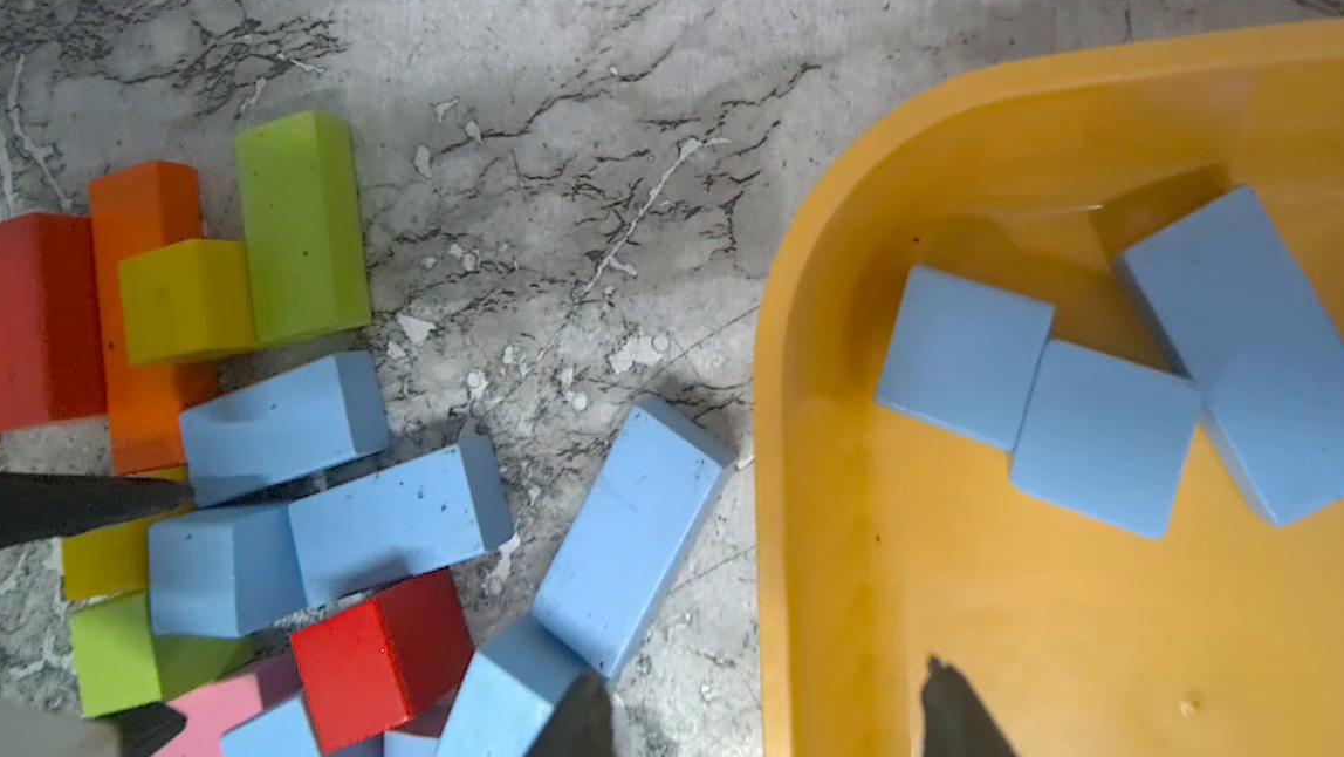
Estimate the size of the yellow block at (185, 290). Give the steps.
Real size ~ 3.1 cm
Edge pixels: (179, 243), (194, 360)
Apparent size = sqrt((194 - 179)**2 + (360 - 243)**2) = 118 px
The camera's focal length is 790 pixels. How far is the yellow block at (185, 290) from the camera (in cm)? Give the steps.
Distance from the camera = focal length * real size / apparent size = 790 * 3.1 / 118 = 20.8 cm
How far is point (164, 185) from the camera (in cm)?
25.0
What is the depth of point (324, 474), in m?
0.243
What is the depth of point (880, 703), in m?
0.187
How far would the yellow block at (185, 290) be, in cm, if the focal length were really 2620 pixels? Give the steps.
Distance from the camera = focal length * real size / apparent size = 2620 * 3.1 / 118 = 68.8 cm
